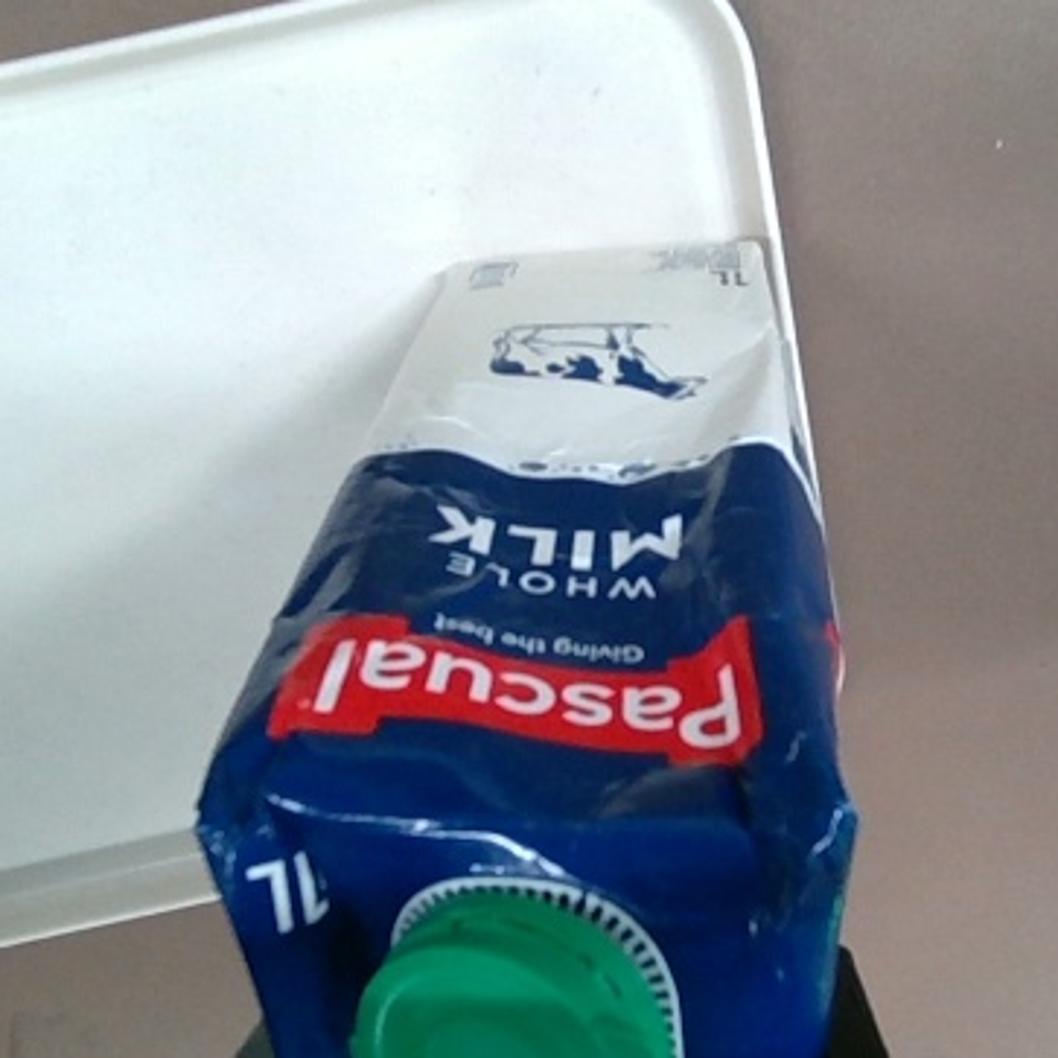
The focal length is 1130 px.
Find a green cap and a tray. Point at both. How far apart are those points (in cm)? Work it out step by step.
Green cap: at (511, 1036), depth ≈ 11.0 cm
Tray: at (65, 316), depth ≈ 27.5 cm
Difference across the image ≈ 17.0 cm
Depth difference = 27.5 - 11.0 = 16.5 cm
Straight-line distance = √(difference across the image² + depth difference²) = √(17.0² + 16.5²) = 23.7 cm
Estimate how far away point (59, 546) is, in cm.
29.6
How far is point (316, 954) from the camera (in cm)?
11.7
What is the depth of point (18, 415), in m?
0.283
